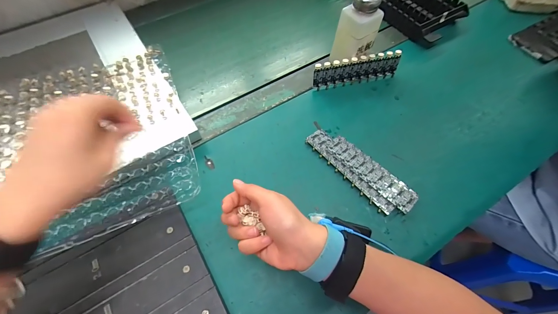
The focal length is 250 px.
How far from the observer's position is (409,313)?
0.811 feet

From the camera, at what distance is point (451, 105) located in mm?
415

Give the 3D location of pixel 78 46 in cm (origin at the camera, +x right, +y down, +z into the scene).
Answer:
(-36.9, -20.3, 45.3)

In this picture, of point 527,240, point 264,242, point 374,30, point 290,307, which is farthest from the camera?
point 527,240

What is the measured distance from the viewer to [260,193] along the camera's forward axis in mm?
256

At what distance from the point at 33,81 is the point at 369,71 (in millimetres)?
559

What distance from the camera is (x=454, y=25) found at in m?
0.516

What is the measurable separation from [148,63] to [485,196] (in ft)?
1.866

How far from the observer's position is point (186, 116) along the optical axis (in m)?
0.375

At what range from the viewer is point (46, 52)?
44.5cm

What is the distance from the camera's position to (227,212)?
263 mm

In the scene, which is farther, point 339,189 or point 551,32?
point 551,32

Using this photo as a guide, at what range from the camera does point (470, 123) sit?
39.1 cm

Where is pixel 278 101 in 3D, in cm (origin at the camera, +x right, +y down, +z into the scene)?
(-0.1, -9.4, 42.2)

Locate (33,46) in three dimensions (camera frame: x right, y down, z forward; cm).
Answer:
(-45.2, -20.4, 45.4)

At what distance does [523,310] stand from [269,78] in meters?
1.105

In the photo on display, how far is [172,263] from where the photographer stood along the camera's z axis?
289 mm

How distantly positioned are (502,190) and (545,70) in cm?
25.4

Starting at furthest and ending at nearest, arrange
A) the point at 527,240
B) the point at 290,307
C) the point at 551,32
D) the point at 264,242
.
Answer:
1. the point at 527,240
2. the point at 551,32
3. the point at 290,307
4. the point at 264,242

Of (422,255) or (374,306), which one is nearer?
(374,306)

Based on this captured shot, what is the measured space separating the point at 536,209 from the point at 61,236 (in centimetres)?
80.7

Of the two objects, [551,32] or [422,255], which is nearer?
[422,255]

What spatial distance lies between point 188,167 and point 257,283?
17.0 centimetres
